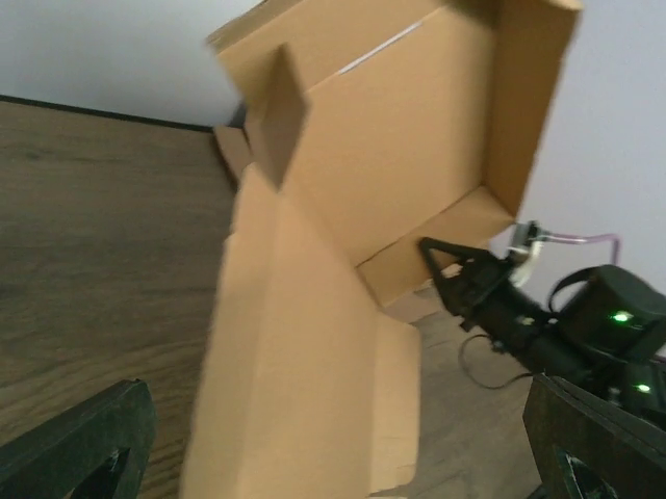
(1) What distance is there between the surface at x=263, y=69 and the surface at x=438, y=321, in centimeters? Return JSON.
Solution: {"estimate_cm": 59.3}
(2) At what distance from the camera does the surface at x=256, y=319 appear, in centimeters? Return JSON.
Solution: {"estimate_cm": 19.4}
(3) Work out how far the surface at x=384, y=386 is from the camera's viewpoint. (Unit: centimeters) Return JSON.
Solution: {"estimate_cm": 41.8}
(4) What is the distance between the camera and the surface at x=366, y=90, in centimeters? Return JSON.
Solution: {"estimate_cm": 27.5}
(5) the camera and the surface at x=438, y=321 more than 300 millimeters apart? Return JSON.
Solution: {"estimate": true}
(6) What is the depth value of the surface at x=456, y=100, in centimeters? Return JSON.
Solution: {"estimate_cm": 32.9}
